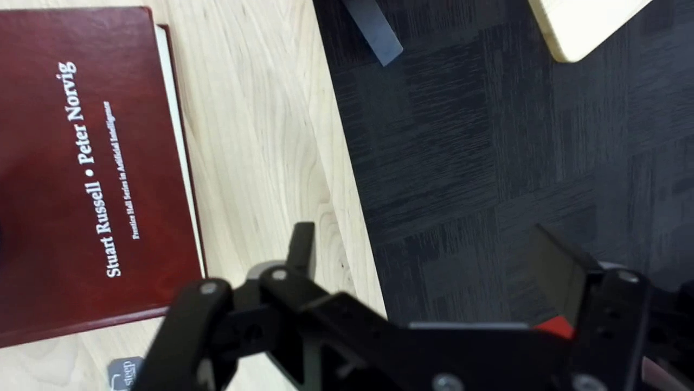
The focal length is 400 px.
which is deeper the spot at pixel (659, 19) or the spot at pixel (646, 250)
Answer: spot at pixel (646, 250)
Need to know the nearer one: the spot at pixel (290, 78) or the spot at pixel (614, 199).
Answer: spot at pixel (290, 78)
Is the spot at pixel (403, 220) nearer to the camera than the spot at pixel (71, 44), or the other way round?
Answer: spot at pixel (71, 44)
Quick check: how far is the spot at pixel (614, 199) from the spot at pixel (71, 44), in m? Number only.
Answer: 1.84
what is distance of the spot at pixel (504, 276) to the camera
(Unit: m) Number only.
Answer: 1.54
Say how far the spot at pixel (403, 220) is from the spot at pixel (659, 19). (Unit: m) Number only.
Answer: 1.18
